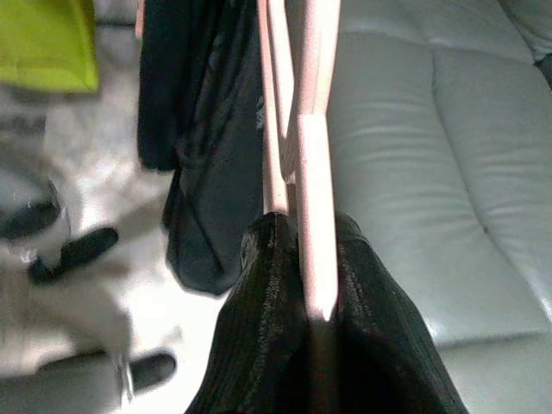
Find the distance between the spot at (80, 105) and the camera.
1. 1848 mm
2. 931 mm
2. 931 mm
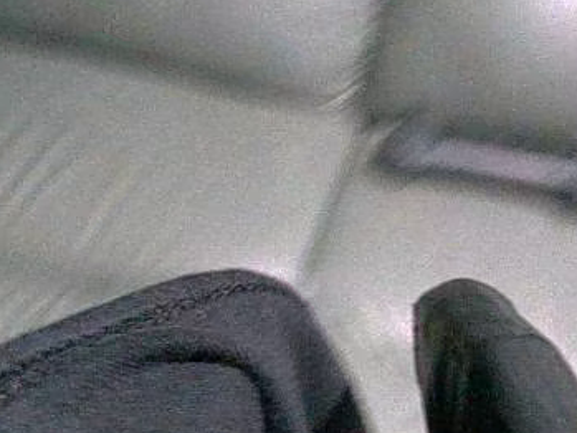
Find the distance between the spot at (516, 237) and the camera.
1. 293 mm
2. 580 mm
2. 580 mm
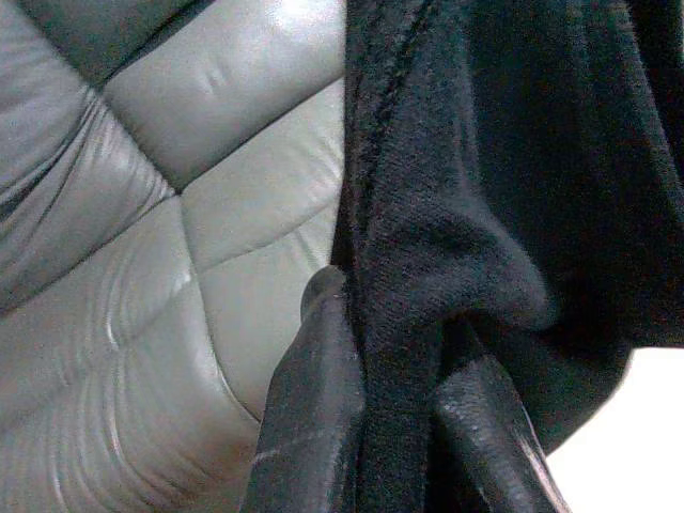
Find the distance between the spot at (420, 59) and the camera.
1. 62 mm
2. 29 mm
1. 62 mm
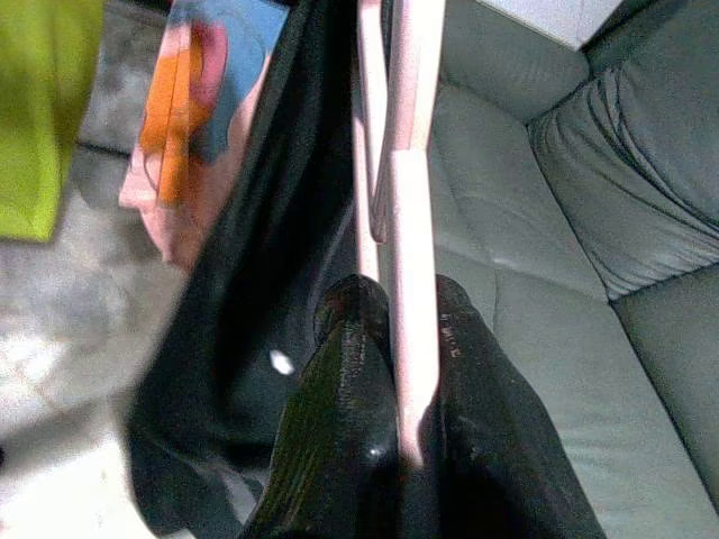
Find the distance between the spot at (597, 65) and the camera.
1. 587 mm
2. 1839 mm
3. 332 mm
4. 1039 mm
4. 1039 mm
